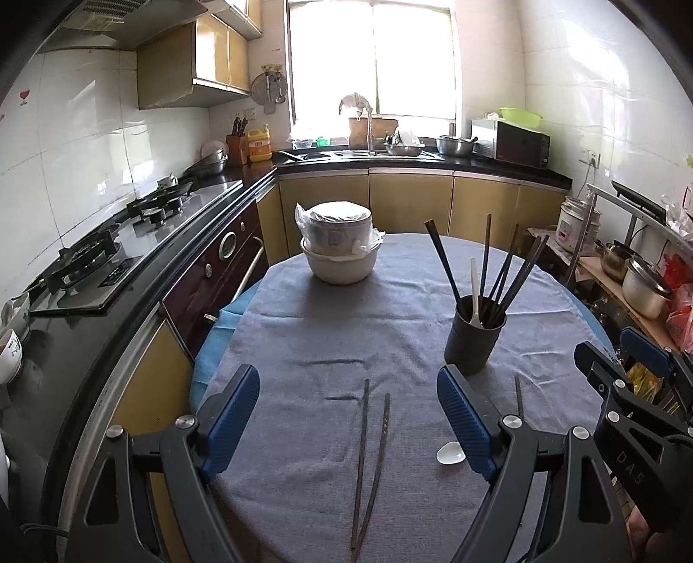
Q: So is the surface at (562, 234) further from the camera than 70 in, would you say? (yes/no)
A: No.
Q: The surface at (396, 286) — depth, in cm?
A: Close to 58.5 cm.
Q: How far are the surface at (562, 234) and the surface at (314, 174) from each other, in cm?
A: About 126.6 cm.
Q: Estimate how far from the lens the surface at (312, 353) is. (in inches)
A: 17.4 in.
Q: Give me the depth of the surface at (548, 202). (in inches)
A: Close to 46.0 in.
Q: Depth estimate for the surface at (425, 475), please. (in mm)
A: Looks like 264 mm.
